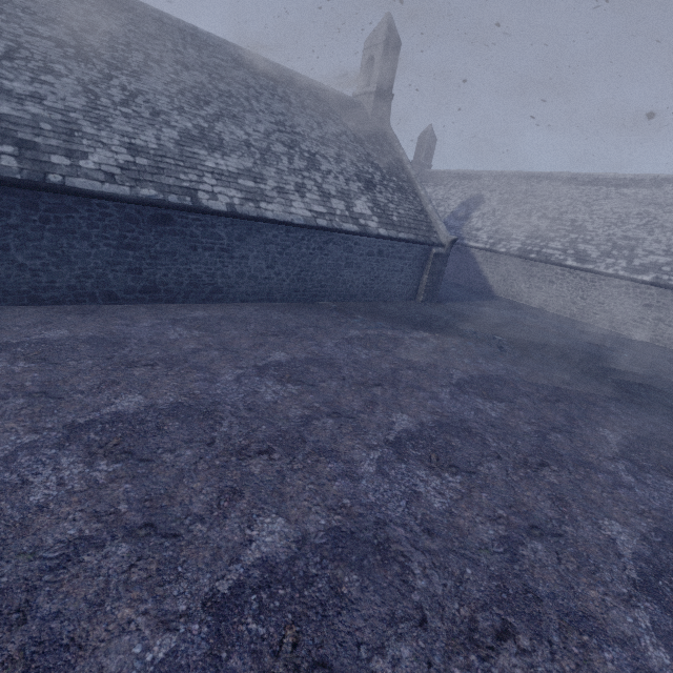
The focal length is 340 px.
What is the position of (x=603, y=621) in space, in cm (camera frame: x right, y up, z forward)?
(272, -291, 344)

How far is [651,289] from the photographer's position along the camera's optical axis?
17.0 m

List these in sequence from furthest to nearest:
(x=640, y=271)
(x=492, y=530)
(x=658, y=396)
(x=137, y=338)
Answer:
(x=640, y=271)
(x=658, y=396)
(x=137, y=338)
(x=492, y=530)

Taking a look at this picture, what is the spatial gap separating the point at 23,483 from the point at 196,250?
24.8 ft

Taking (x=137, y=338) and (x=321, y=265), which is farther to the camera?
(x=321, y=265)

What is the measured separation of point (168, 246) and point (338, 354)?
5735 millimetres

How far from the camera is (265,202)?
1097 centimetres

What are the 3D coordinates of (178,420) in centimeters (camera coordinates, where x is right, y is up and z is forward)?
(-246, -130, 523)

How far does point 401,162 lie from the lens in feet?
57.4

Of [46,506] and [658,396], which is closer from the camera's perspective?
[46,506]

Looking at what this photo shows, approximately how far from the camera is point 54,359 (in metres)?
6.23

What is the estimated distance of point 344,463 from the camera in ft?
16.3

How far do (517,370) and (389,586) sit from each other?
27.1ft

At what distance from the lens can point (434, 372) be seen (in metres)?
8.72

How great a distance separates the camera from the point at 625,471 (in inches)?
237

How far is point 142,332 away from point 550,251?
22.7m

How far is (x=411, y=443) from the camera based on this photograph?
571 cm

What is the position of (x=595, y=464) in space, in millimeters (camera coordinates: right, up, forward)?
(4679, -2306, 6074)

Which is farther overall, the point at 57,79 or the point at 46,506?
the point at 57,79

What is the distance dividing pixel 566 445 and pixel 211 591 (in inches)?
258

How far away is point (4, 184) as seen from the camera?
7.15 metres

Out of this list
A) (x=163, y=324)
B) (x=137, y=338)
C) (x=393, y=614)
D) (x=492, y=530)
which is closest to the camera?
(x=393, y=614)

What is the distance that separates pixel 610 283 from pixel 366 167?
48.2ft
